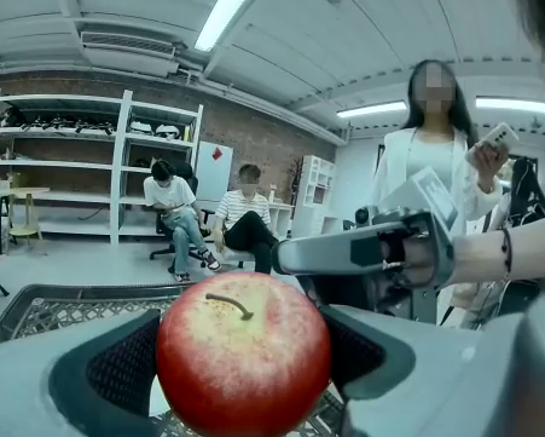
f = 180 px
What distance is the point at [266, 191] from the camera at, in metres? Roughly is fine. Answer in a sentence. From the lens, the point at [266, 191] is about 3.99 m away.
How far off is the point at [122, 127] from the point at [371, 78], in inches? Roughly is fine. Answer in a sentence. The segment joining the point at [371, 78] and the point at [122, 127] has a length of 142 in.
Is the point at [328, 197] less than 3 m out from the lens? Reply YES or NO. NO
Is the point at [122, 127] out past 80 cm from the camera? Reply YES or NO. YES
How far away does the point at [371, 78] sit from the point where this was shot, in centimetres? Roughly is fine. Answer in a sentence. The camera sees the point at [371, 78] at a depth of 232 cm.
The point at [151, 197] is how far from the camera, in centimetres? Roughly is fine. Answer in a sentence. The point at [151, 197] appears at a camera distance of 159 cm.
